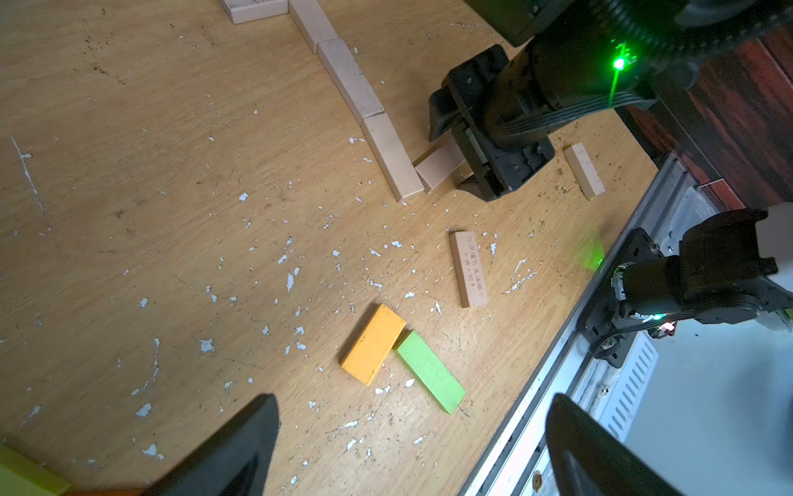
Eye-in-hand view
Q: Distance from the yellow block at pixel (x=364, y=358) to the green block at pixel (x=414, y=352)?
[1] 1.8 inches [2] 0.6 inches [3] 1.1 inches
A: [1]
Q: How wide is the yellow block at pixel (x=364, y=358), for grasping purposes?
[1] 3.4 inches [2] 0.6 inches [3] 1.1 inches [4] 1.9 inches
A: [3]
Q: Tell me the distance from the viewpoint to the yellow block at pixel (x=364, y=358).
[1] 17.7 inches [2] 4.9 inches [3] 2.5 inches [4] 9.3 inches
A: [4]
